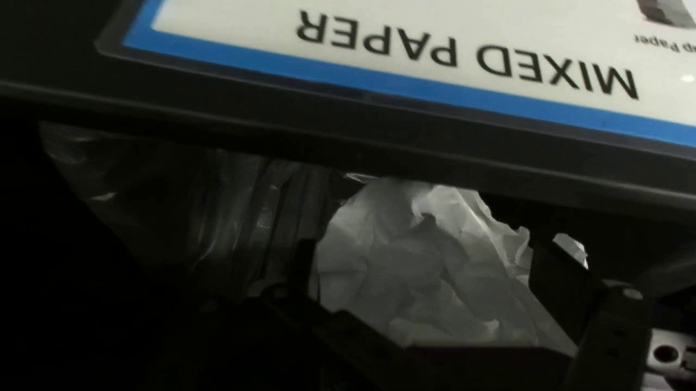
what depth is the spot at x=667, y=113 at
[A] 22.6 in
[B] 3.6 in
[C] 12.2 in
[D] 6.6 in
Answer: [D]
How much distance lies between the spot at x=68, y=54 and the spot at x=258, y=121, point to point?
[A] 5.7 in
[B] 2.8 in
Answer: [B]
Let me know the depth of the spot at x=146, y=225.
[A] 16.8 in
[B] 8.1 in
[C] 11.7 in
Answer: [C]
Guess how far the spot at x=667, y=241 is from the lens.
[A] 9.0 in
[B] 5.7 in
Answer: [A]
